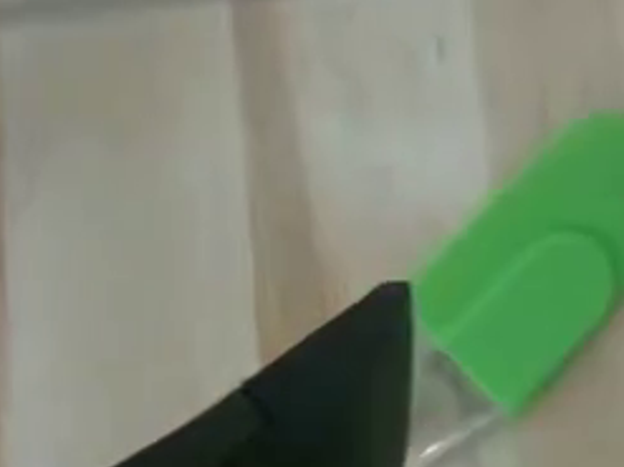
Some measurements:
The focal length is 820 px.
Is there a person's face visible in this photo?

No, there isn't.

How distant is the spot at (69, 31) from the spot located at (559, 283)?

around 0.107 m

What's the z-distance of the spot at (223, 243) from the camera?

around 0.164 m

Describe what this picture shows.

A bright green spatula head with a clear handle lies on a pale wooden surface, with a dark gripper finger reaching in from the bottom.

What's the z-distance of the spot located at (559, 283) from the camera?

around 0.158 m

How much distance separates the camera from the spot at (69, 31)?

around 0.167 m

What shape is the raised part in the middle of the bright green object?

It is a long strip with a rounded end.

